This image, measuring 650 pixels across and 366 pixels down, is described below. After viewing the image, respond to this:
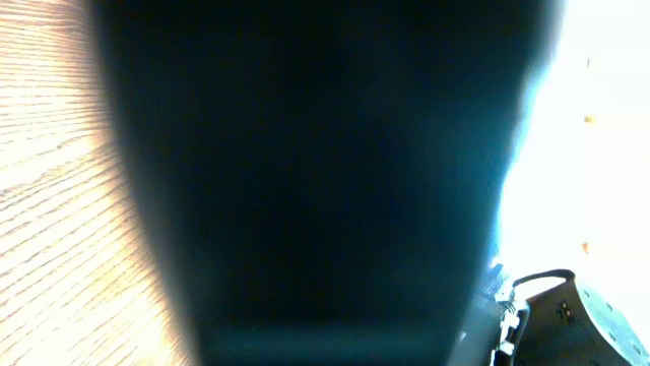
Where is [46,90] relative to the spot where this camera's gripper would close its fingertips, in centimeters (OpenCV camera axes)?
(-19.7, -9.9, 13.6)

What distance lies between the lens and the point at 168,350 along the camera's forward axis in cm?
28.4

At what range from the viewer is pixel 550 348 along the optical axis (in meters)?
0.201

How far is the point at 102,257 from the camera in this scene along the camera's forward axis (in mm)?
245

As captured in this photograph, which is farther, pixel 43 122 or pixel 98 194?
pixel 98 194

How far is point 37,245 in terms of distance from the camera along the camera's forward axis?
0.669ft

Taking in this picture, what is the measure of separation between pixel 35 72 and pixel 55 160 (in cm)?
6.2

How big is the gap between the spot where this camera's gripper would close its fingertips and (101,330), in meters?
0.220

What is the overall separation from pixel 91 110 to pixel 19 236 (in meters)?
0.113

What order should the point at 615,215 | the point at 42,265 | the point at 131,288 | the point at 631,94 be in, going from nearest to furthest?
the point at 42,265, the point at 131,288, the point at 631,94, the point at 615,215

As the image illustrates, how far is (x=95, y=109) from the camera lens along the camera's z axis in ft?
0.875

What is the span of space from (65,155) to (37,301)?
10.0 centimetres

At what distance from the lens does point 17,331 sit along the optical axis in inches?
7.32

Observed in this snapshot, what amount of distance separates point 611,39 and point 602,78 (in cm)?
8.7

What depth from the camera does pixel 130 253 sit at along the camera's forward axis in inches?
10.59

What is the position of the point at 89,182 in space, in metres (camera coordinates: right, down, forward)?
(-0.179, -0.001, 0.248)

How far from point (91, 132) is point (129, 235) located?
0.286 ft

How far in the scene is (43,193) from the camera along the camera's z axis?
21.5 centimetres

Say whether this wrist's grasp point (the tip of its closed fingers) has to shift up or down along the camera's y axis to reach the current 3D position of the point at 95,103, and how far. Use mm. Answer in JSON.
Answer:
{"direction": "up", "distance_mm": 99}

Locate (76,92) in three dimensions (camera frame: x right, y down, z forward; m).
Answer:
(-0.194, -0.071, 0.253)

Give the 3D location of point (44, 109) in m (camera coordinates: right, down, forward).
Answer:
(-0.196, -0.052, 0.227)

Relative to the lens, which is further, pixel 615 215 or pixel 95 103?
pixel 615 215

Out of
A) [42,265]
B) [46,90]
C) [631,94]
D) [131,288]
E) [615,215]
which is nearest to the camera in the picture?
[42,265]

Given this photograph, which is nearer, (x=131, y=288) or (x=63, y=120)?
(x=63, y=120)

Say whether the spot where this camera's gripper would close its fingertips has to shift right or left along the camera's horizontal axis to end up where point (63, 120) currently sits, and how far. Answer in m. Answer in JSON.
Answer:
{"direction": "left", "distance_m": 0.191}

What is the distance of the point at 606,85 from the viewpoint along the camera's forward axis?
2.569 ft

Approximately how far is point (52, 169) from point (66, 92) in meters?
0.064
